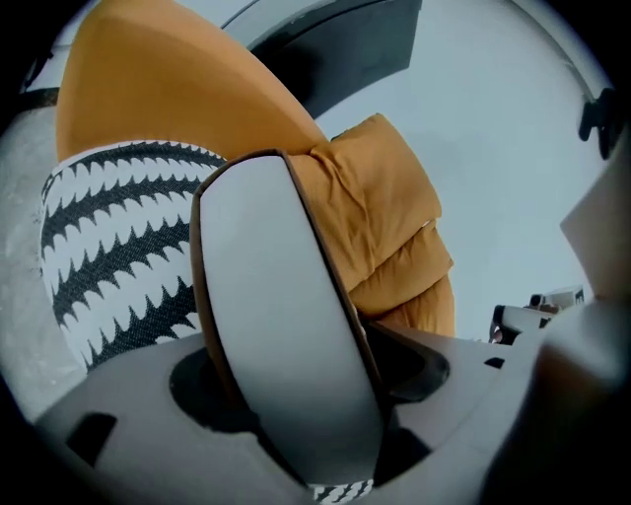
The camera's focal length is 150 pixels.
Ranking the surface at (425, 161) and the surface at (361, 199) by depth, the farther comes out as the surface at (425, 161).
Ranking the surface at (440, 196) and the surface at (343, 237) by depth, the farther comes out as the surface at (440, 196).
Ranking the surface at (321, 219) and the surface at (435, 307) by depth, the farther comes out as the surface at (435, 307).
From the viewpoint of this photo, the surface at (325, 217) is 27 centimetres away.
